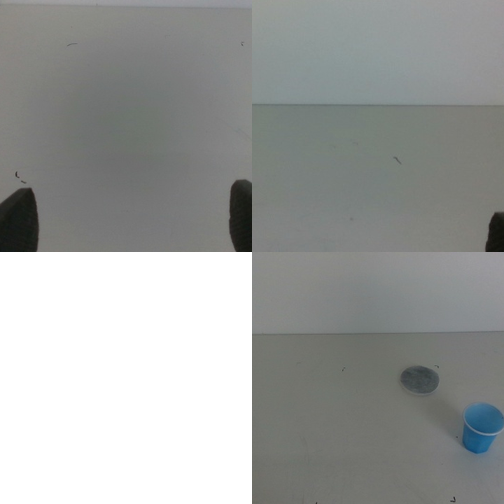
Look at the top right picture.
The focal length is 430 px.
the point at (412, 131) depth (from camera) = 62.3 cm
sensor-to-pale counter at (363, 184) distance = 55.0 cm
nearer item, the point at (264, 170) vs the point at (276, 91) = The point at (264, 170)
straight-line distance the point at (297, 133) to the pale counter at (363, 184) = 13.2 cm
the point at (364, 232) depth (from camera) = 49.9 cm
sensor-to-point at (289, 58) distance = 61.2 cm
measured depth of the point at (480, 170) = 57.5 cm
